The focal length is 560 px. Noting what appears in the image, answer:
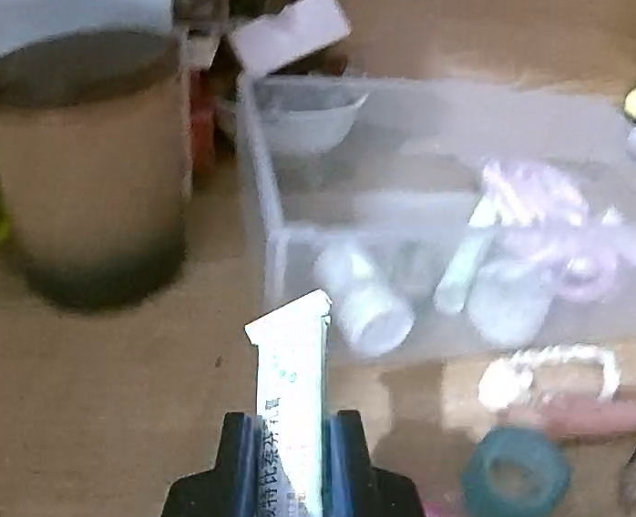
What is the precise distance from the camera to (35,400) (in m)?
0.207

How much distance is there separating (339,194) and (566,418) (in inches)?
7.94

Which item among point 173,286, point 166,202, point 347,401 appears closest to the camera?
point 347,401

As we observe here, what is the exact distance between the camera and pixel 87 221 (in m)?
0.222

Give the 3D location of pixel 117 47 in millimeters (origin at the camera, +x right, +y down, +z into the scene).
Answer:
(-86, -94, 222)

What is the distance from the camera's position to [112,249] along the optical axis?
23.5 centimetres

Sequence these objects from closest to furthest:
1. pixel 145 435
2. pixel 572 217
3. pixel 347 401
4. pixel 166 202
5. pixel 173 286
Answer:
1. pixel 145 435
2. pixel 347 401
3. pixel 166 202
4. pixel 173 286
5. pixel 572 217

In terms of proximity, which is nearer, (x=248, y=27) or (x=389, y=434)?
(x=389, y=434)

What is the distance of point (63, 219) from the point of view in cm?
21.8

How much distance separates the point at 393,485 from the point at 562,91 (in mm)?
472

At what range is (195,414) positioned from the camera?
0.699 ft

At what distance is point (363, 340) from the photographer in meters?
0.227

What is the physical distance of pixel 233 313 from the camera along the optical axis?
0.863 feet

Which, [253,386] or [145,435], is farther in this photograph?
[253,386]

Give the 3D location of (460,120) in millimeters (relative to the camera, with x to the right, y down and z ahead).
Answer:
(91, -88, 342)

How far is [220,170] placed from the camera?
0.371m

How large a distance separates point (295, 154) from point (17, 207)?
0.174 metres

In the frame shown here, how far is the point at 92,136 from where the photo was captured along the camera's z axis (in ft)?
0.655

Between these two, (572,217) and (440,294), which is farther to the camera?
(572,217)

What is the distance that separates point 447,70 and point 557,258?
0.893 ft

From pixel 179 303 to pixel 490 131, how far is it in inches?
8.88

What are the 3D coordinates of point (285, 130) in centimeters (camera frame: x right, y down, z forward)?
(-1.9, -7.7, 33.2)

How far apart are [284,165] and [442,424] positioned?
0.193m
